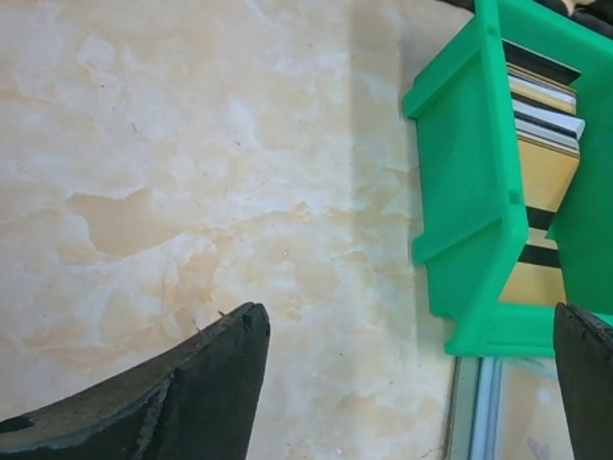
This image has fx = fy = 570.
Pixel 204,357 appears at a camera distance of 4 inches.
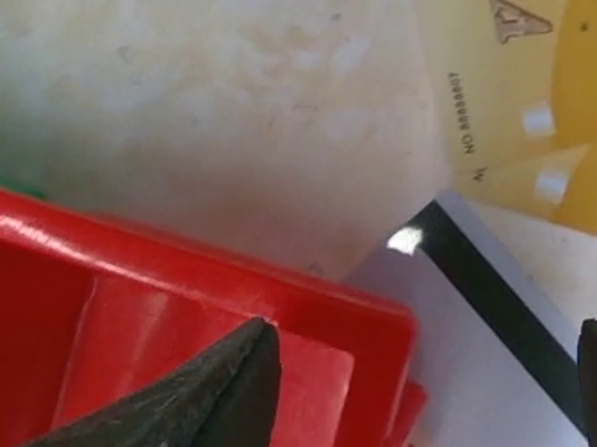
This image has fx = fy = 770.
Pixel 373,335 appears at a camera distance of 6 inches.
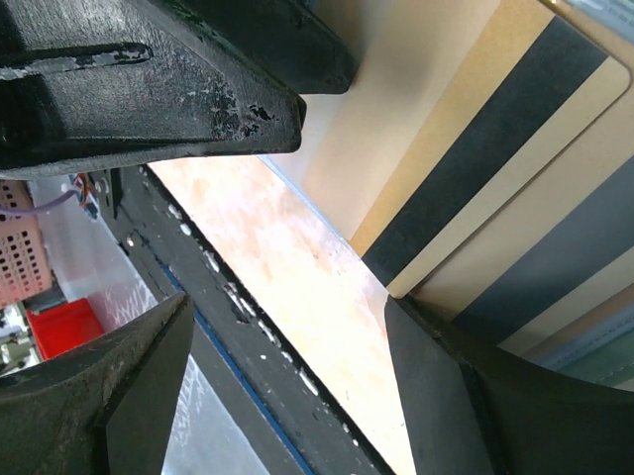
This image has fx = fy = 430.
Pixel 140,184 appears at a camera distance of 12 inches.
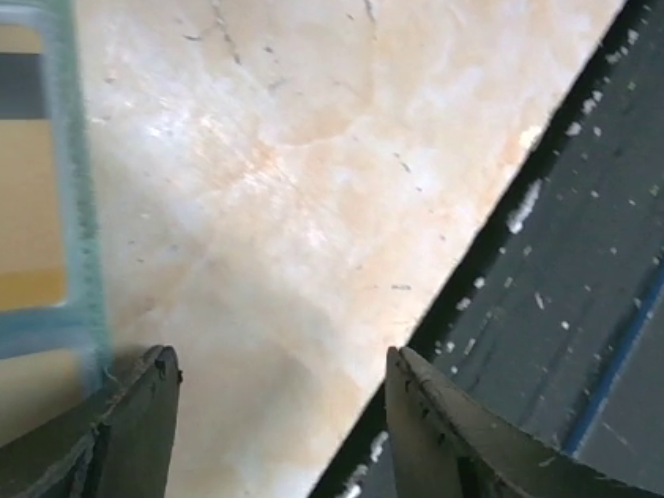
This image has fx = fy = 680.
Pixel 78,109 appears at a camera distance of 5 inches.
